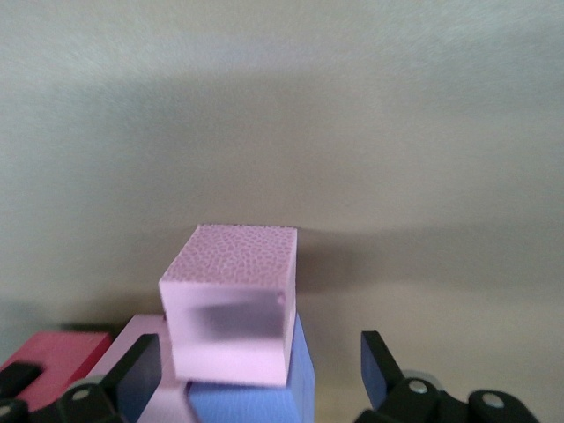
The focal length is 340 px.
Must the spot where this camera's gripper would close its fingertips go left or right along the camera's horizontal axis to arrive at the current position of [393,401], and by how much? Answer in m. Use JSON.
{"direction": "right", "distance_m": 0.042}

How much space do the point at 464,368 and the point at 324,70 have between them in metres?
0.216

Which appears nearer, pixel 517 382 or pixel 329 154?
pixel 329 154

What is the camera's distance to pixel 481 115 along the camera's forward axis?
168mm

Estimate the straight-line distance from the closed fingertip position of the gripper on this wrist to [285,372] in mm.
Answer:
27

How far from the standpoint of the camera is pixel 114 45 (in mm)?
175

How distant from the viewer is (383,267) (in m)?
0.208

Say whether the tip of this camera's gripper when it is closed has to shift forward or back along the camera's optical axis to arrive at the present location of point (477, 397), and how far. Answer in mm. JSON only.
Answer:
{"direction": "back", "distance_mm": 66}

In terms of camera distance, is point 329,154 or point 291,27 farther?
point 329,154

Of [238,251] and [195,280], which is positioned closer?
[195,280]

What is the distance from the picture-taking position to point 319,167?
18.8 centimetres

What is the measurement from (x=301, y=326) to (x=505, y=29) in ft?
0.658

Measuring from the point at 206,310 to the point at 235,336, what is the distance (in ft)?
0.064

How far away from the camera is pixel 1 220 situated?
0.749 ft

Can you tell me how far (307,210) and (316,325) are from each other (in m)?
0.086

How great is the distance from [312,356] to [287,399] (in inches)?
2.59

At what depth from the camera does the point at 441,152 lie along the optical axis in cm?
17.8

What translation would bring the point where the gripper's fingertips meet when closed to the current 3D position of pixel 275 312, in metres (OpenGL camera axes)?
(0.007, 0.013, 0.005)

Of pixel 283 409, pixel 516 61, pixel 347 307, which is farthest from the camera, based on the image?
pixel 347 307

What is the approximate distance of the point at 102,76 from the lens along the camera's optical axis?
18.2 cm

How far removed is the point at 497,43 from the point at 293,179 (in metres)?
0.116

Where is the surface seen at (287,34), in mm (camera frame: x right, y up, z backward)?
(2, 86, -164)

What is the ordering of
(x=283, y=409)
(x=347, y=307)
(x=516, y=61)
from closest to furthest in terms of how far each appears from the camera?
(x=516, y=61)
(x=283, y=409)
(x=347, y=307)

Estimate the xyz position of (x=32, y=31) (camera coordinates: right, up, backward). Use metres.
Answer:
(-0.132, 0.095, -0.177)

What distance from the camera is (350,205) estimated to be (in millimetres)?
195

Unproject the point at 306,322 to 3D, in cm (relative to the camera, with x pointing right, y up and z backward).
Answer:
(1.5, -7.5, -23.2)

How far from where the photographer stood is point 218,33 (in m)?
0.167
